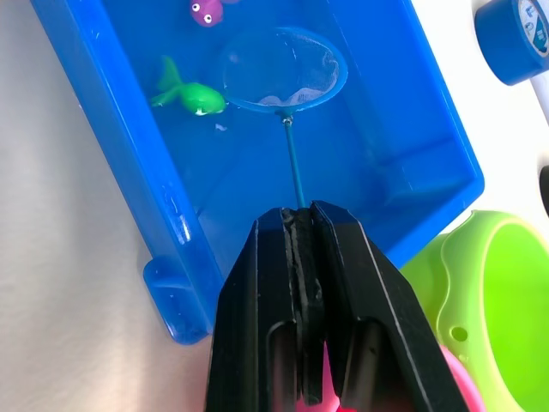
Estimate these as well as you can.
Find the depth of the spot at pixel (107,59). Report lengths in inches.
4.0
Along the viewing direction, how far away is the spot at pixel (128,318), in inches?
5.7
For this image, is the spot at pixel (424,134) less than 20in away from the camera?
Yep
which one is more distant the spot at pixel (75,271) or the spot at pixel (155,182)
spot at pixel (75,271)
